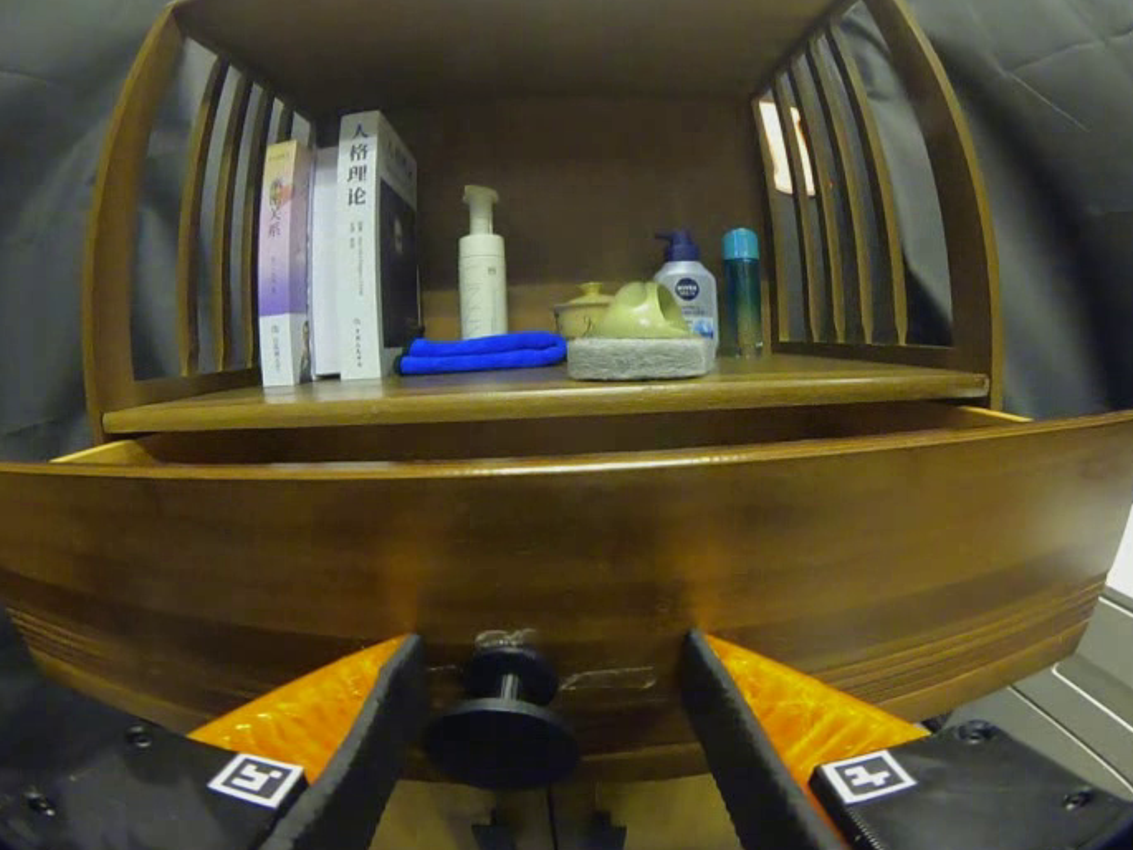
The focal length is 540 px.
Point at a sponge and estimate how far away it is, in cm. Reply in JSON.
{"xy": [604, 358], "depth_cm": 26.9}
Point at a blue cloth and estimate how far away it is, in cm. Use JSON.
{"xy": [523, 358], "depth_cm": 42.6}
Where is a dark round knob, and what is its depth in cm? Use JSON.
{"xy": [501, 743], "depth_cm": 11.2}
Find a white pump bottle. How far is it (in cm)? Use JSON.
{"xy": [478, 247], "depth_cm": 46.5}
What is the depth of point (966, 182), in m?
0.21
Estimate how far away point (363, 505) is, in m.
0.14
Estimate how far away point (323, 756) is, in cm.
7.8
